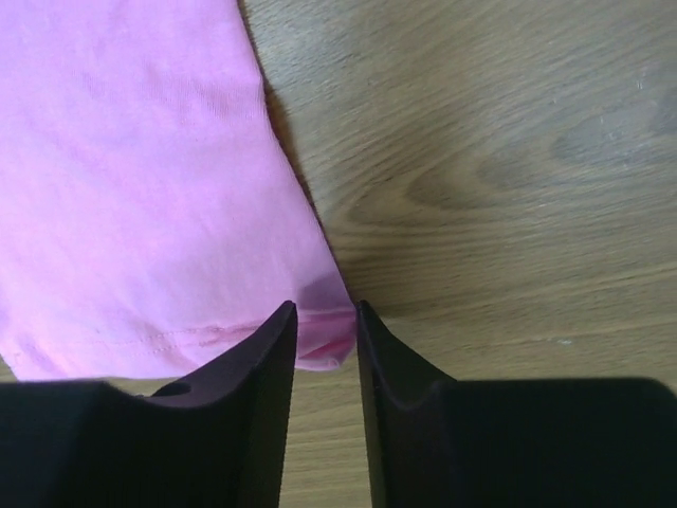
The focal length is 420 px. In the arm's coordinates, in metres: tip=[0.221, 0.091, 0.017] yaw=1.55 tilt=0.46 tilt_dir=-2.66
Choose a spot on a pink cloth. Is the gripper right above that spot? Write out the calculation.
Pink cloth: pixel (159, 224)
Going straight down, the gripper lands at: (327, 304)
Error right in the picture ≈ -0.062 m
Error up in the picture ≈ 0.028 m
Picture right, in the arm's axes = (cos(yaw), sin(yaw)) = (cos(1.55), sin(1.55)) = (0.021, 1.000)
Picture up, in the arm's axes = (-sin(yaw), cos(yaw)) = (-1.000, 0.021)
Move = error right × picture right + error up × picture up = -0.062 × (0.021, 1.000) + 0.028 × (-1.000, 0.021) = (-0.029, -0.061) m
Target = tip + move = (0.221, 0.091) + (-0.029, -0.061) = (0.192, 0.030) m
Distance to move = √((-0.029)² + (-0.061)²) = 0.068 m
Lined up (within 0.02 m)? 0.068 ≥ 0.02, so no
